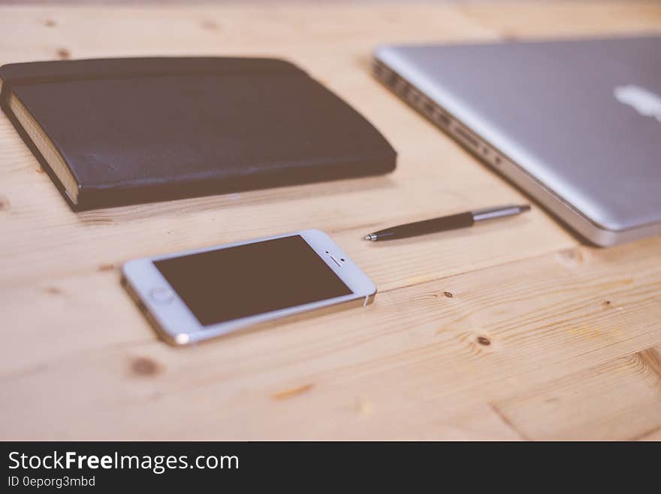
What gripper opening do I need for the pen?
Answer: 0.9 cm.
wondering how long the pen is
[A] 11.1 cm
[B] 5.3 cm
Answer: [A]
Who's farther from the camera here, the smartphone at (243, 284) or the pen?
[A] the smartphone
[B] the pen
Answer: [B]
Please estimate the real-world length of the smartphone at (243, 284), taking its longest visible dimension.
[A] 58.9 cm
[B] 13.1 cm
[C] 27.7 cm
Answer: [B]
